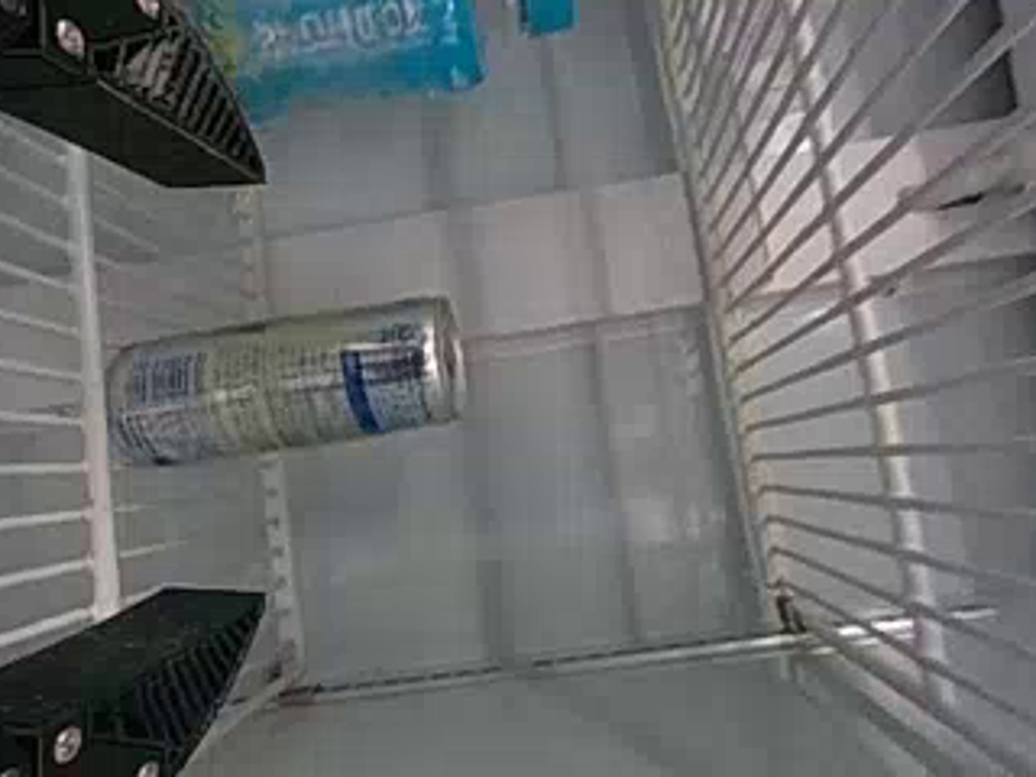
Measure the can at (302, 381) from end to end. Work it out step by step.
Actual span ≈ 13.5 cm
Opposite edges: (111, 411), (460, 357)
Apparent span = sqrt((460 - 111)^2 + (411 - 357)^2) = 353 px
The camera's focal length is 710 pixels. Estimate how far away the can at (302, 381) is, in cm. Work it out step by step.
Depth = focal length * actual span / apparent span = 710 * 13.5 / 353 = 27.2 cm
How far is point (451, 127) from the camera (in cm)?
45.7
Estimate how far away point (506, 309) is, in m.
0.427
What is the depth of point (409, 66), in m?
0.301
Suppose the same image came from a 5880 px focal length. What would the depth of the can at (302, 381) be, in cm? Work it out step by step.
Depth = focal length * actual span / apparent span = 5880 * 13.5 / 353 = 224.9 cm
